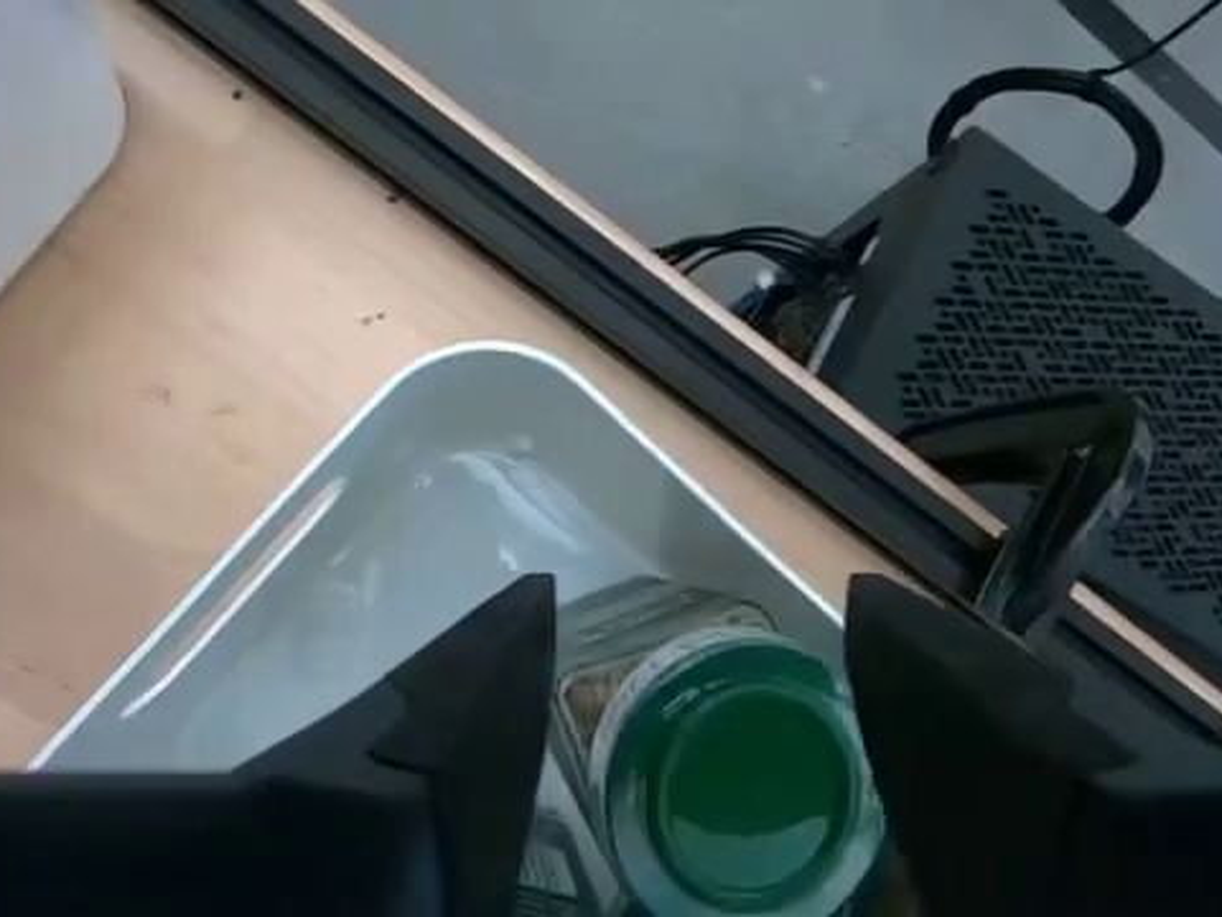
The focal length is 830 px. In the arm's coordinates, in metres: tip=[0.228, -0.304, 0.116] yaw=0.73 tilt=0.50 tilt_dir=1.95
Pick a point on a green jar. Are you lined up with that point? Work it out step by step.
Green jar: pixel (752, 780)
Spot straight below the gripper: (584, 578)
Offset right in the picture ≈ 0.010 m
Offset up in the picture ≈ -0.026 m
Picture right, in the arm's axes = (cos(yaw), sin(yaw)) = (cos(0.73), sin(0.73)) = (0.745, 0.667)
Picture up, in the arm's axes = (-sin(yaw), cos(yaw)) = (-0.667, 0.745)
Move = offset right × picture right + offset up × picture up = 0.010 × (0.745, 0.667) + (-0.026) × (-0.667, 0.745) = (0.025, -0.013) m
Goal = tip + move = (0.228, -0.304) + (0.025, -0.013) = (0.253, -0.317) m
Length of the move = √(0.025² + (-0.013)²) = 0.028 m
Lined up (within 0.02 m)? 0.028 ≥ 0.02, so no
